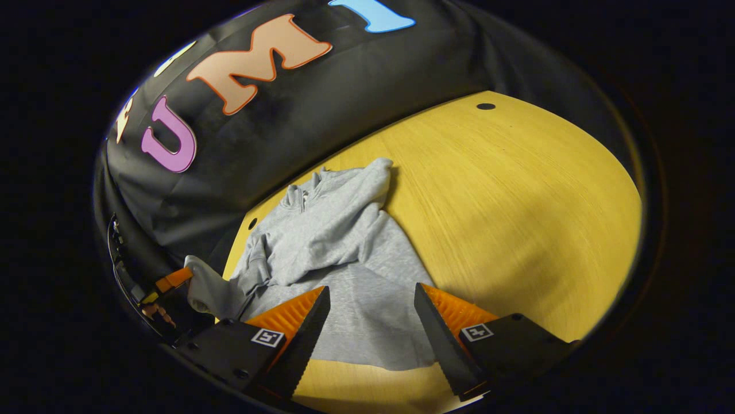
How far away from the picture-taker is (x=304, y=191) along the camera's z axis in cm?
51.3

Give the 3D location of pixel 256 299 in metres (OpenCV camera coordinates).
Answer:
(-0.236, 0.211, 0.298)

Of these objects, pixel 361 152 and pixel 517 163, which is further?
pixel 361 152

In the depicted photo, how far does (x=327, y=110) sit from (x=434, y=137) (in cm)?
32.3

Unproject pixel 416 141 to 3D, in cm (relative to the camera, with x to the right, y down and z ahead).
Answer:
(11.6, -19.3, 40.5)

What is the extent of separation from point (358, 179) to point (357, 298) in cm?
23.7

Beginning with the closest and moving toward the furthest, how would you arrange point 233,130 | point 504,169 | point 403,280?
point 403,280 → point 504,169 → point 233,130

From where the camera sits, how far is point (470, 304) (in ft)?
0.318

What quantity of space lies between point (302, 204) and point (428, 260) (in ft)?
1.197

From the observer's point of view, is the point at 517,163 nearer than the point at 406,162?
Yes

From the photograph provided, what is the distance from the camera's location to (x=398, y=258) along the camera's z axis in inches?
8.49

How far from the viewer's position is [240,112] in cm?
37.9

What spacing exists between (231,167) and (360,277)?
2.017 feet

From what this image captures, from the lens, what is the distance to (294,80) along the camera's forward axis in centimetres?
36.7

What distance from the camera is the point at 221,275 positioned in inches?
28.81

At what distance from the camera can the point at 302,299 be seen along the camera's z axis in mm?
116

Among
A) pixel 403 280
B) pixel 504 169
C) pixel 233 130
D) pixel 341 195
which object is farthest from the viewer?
pixel 233 130

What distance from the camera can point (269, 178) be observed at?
0.602m

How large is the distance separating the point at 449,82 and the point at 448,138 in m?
0.316

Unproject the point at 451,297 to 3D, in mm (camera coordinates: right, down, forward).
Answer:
(61, 71, 112)

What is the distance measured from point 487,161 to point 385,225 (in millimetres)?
216

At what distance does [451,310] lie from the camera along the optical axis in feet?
0.312
